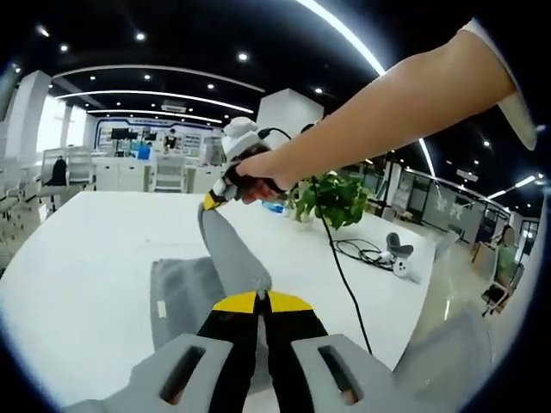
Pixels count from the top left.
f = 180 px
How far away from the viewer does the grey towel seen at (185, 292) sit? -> Maybe 12.2in.
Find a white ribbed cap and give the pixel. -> There isn't a white ribbed cap in this view.
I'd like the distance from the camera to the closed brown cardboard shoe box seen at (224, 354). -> There isn't a closed brown cardboard shoe box in this view.
